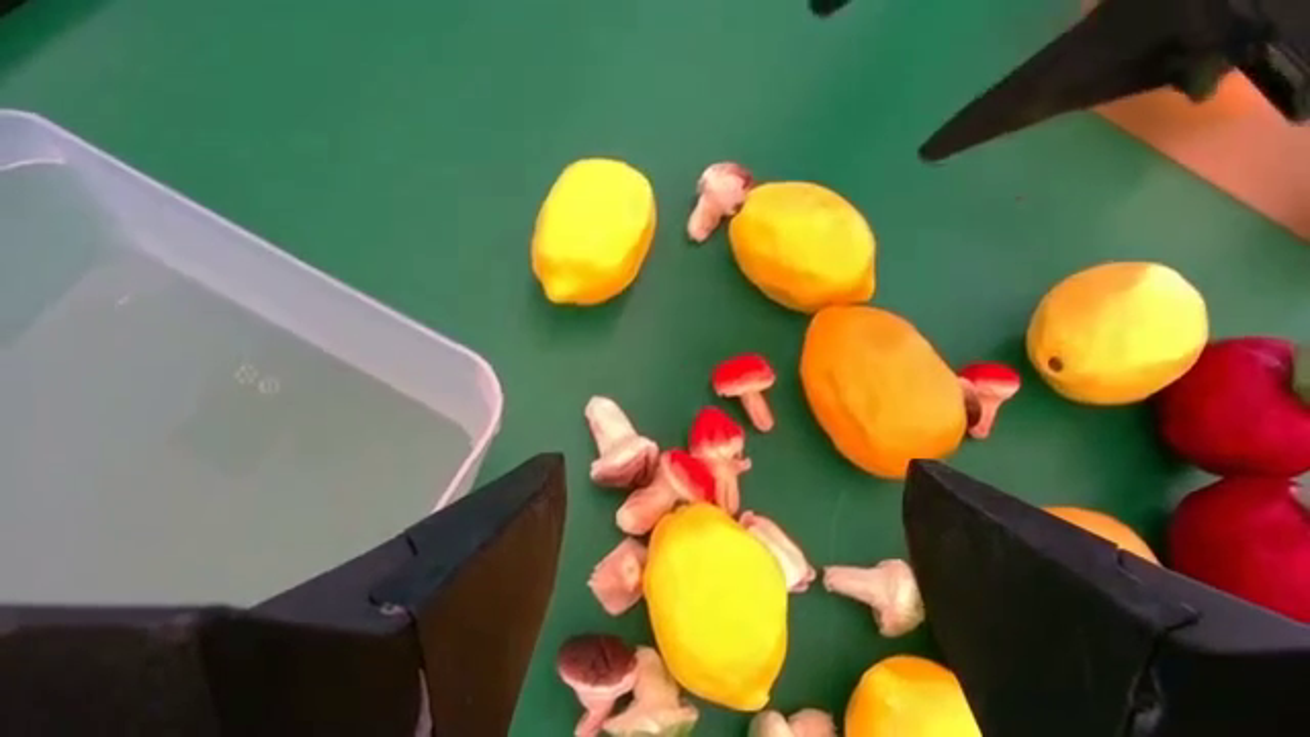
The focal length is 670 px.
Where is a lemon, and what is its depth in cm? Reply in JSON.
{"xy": [715, 602], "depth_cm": 21.6}
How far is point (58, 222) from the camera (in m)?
0.228
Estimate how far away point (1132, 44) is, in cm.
17.4
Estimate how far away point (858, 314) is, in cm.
27.3
